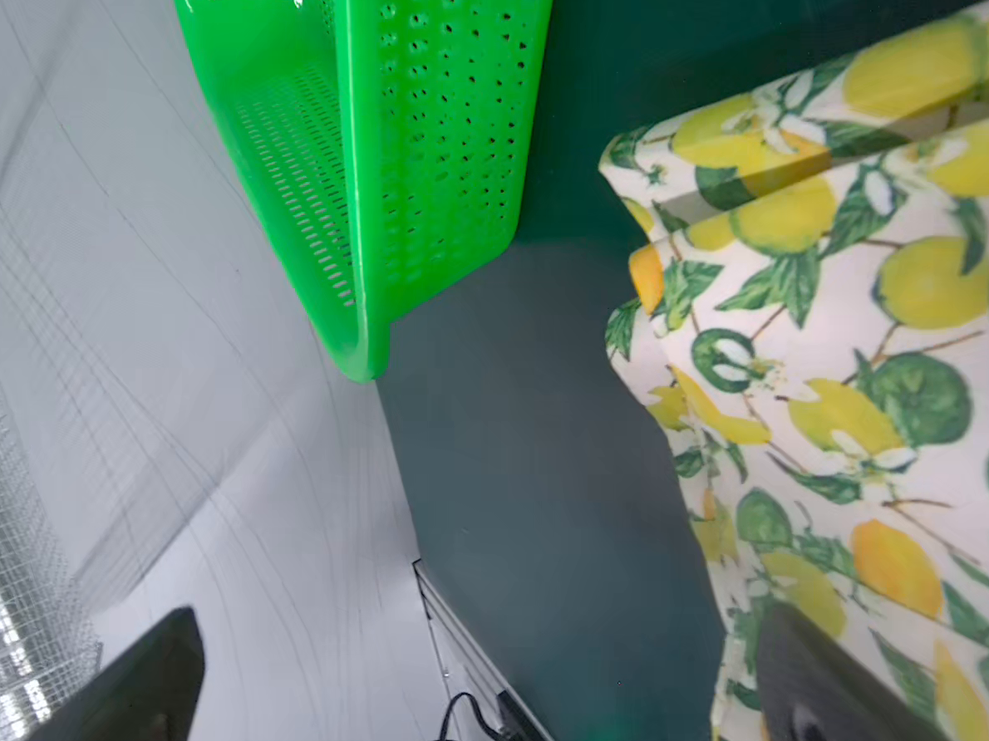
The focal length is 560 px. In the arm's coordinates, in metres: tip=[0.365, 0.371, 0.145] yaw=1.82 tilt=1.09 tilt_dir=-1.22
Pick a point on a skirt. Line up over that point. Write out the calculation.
Skirt: at (951, 396)
Where the gripper would land: (849, 424)
Offset right in the picture ≈ 0.014 m
Offset up in the picture ≈ 0.017 m
Picture right, in the arm's axes = (cos(yaw), sin(yaw)) = (cos(1.82), sin(1.82)) = (-0.247, 0.969)
Picture up, in the arm's axes = (-sin(yaw), cos(yaw)) = (-0.969, -0.247)
Move = offset right × picture right + offset up × picture up = 0.014 × (-0.247, 0.969) + 0.017 × (-0.969, -0.247) = (-0.020, 0.009) m
Target = tip + move = (0.365, 0.371) + (-0.020, 0.009) = (0.345, 0.380) m
Length of the move = √((-0.020)² + 0.009²) = 0.022 m
Lined up before the move (within 0.02 m)? 0.022 ≥ 0.02, so no
